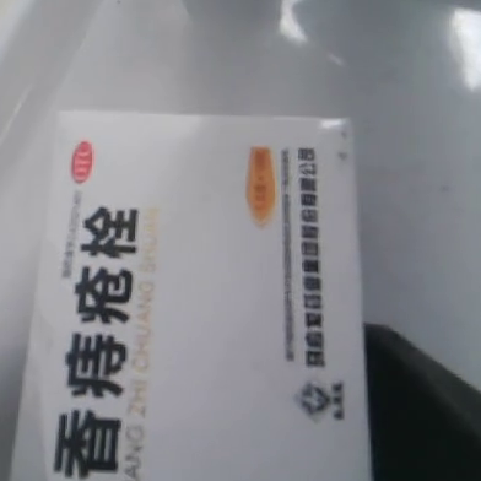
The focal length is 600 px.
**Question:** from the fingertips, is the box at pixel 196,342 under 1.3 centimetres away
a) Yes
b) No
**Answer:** b

